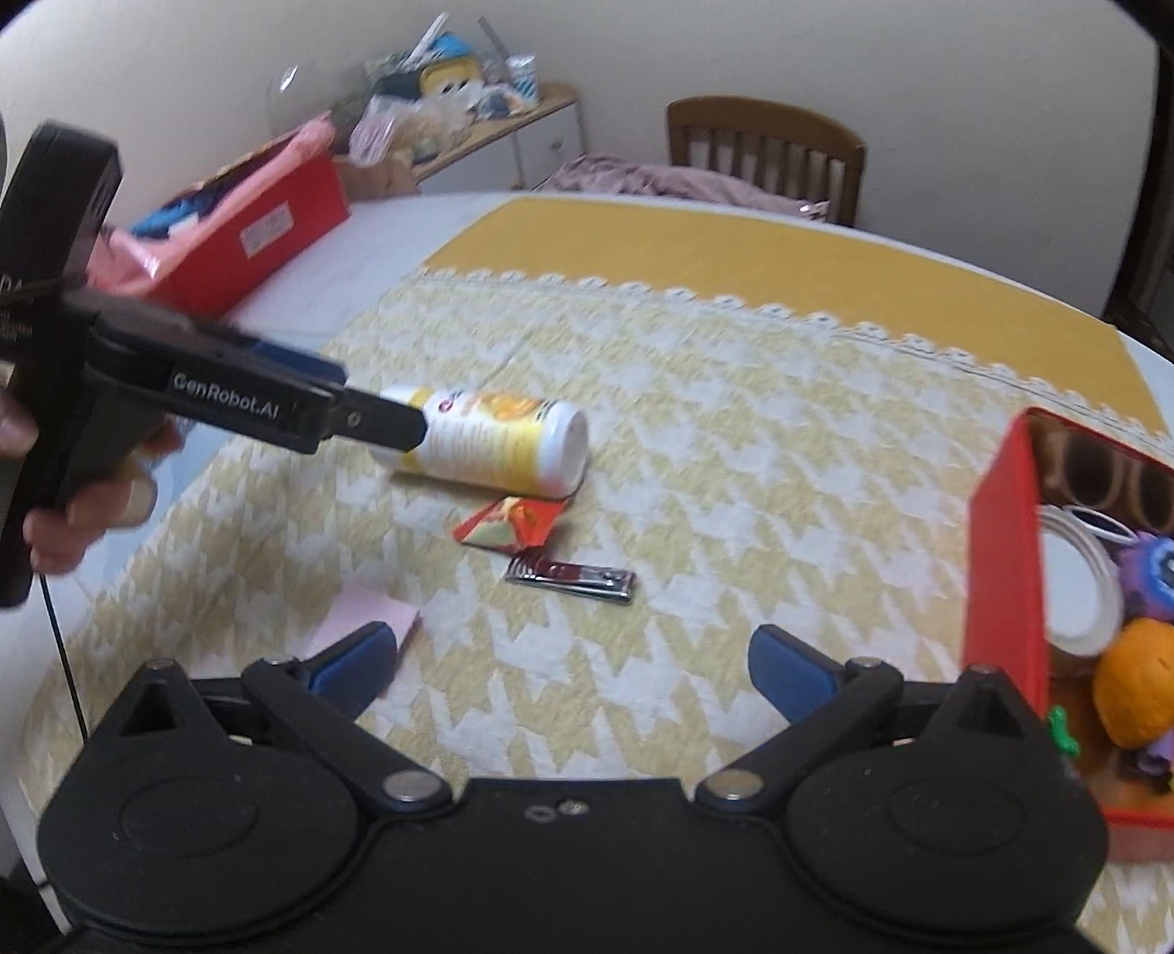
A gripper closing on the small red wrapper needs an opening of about 26 millimeters.
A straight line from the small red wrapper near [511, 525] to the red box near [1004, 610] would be 206 millimeters long.
